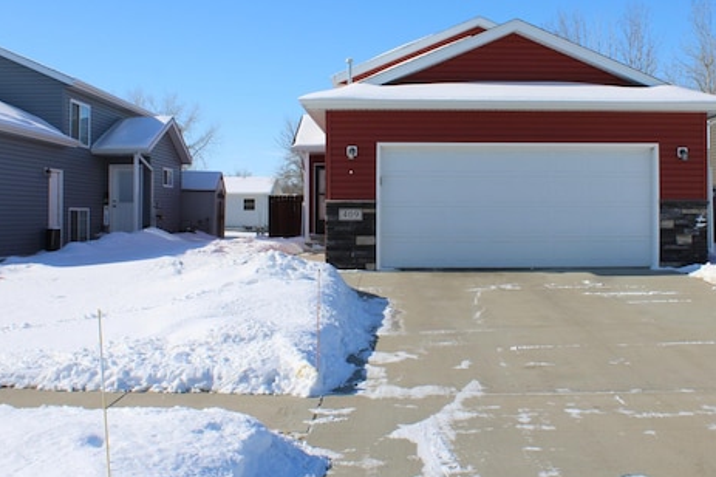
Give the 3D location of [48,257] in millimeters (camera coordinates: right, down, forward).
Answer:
(-7090, 424, 16022)

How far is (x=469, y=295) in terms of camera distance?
9785 mm

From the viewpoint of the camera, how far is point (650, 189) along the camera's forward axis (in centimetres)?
1214

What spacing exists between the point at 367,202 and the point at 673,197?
573cm

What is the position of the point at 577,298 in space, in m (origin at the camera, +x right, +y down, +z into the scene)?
(3.14, 0.85, 9.43)

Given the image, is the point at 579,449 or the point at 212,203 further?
the point at 212,203

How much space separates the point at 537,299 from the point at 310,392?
470 centimetres

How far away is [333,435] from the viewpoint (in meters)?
4.85

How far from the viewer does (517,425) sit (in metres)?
4.96

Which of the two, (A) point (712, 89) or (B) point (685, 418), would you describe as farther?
(A) point (712, 89)

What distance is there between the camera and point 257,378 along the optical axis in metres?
5.92

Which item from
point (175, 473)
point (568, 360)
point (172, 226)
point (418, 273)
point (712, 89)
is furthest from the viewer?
point (712, 89)

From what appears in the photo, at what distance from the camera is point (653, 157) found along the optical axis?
12126 millimetres

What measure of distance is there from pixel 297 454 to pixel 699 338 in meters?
5.06

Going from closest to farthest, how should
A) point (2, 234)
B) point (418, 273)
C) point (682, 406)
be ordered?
point (682, 406), point (418, 273), point (2, 234)

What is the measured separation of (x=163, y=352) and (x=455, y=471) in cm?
320

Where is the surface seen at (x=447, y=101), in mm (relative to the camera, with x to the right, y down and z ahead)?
(1603, -2444, 11762)

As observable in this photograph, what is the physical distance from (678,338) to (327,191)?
267 inches

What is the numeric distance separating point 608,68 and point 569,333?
813cm

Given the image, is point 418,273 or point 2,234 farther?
point 2,234

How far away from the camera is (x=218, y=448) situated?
3.99 m

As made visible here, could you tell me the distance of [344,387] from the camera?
593 cm

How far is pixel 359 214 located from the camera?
39.9 ft
